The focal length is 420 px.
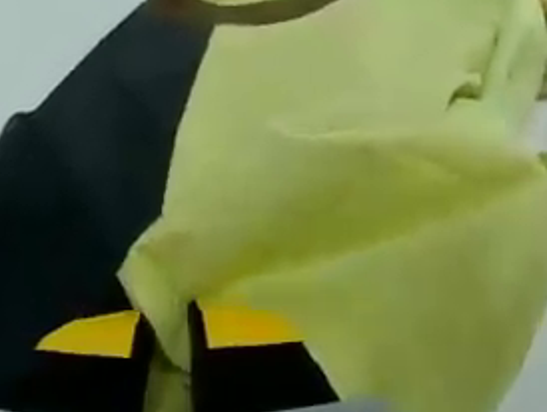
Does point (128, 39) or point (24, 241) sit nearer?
point (24, 241)

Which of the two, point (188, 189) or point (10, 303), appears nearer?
point (10, 303)

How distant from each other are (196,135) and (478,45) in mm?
155

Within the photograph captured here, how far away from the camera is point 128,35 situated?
19.5 centimetres

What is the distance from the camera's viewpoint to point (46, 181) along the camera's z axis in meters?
0.145

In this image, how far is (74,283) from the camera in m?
0.133

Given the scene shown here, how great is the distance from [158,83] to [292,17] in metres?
0.077

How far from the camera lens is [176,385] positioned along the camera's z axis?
0.375 ft

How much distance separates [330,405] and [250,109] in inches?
5.03

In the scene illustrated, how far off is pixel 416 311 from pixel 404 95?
98mm

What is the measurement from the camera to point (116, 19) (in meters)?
0.207

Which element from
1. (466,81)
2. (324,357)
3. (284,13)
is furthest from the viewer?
(284,13)

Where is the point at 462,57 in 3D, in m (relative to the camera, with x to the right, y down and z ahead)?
(0.100, -0.068, 0.191)

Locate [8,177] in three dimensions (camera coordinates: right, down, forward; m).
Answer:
(-0.100, -0.008, 0.139)

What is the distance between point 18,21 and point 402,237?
0.796 ft

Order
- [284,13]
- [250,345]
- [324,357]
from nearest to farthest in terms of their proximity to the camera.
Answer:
[250,345] < [324,357] < [284,13]

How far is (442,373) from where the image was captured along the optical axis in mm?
116

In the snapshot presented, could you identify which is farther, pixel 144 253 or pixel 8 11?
pixel 8 11

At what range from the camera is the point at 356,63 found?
0.616 feet

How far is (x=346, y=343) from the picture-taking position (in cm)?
11.9

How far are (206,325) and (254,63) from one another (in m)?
0.126

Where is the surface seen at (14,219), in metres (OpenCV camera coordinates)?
(-0.093, 0.008, 0.135)

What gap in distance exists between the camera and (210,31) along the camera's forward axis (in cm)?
19.5
